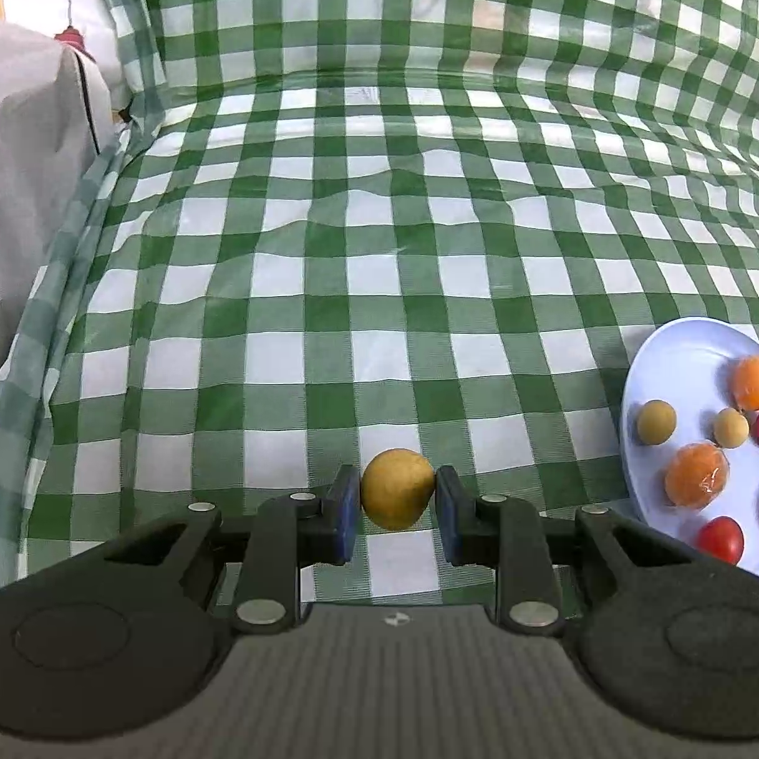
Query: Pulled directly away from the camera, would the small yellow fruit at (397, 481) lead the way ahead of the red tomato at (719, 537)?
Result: no
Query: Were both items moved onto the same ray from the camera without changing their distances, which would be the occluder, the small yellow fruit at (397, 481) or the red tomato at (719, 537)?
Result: the small yellow fruit
